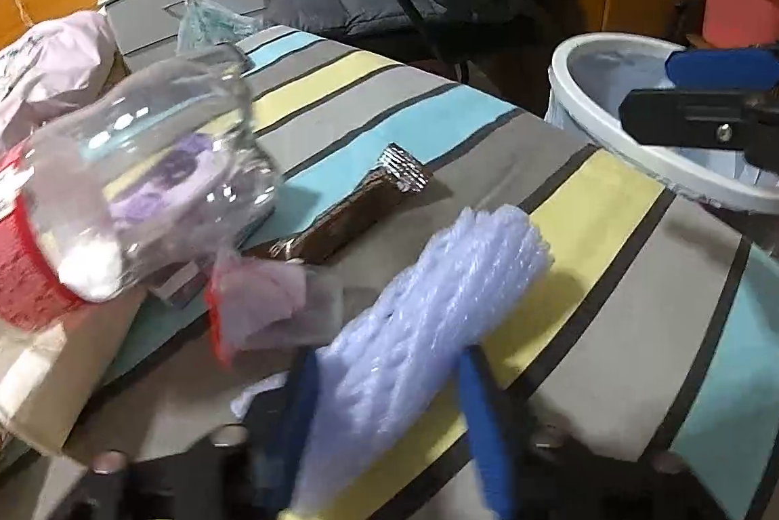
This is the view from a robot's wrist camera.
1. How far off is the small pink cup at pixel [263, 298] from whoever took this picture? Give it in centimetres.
13 cm
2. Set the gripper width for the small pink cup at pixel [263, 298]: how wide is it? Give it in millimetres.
30 mm
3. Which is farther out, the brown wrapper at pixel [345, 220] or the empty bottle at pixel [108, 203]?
the brown wrapper
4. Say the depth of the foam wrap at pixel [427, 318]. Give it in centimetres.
11 cm
